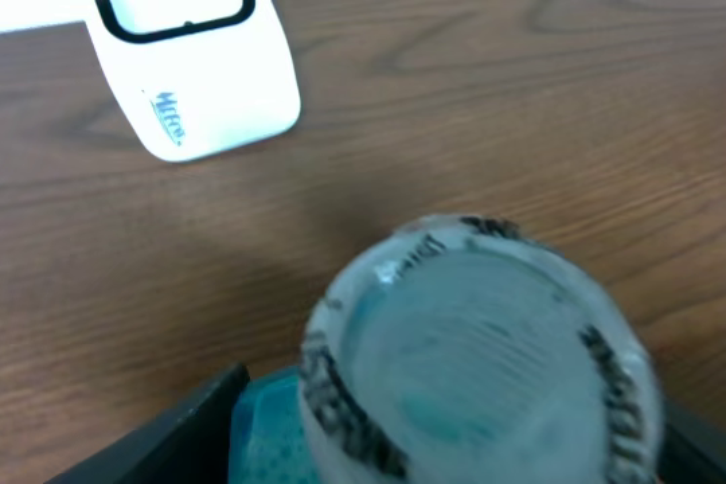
Operator: Tell me if the white scanner at (194, 55) is further right than the fingers. True or false?
Robot: false
Operator: In the camera on the hand, the white scanner at (194, 55) is how much up or down from the gripper center line in millimeters?
Robot: 65 up
Operator: How deep is the white scanner at (194, 55) relative to the fingertips, in the gripper's pointing direction in millimeters?
Robot: 156
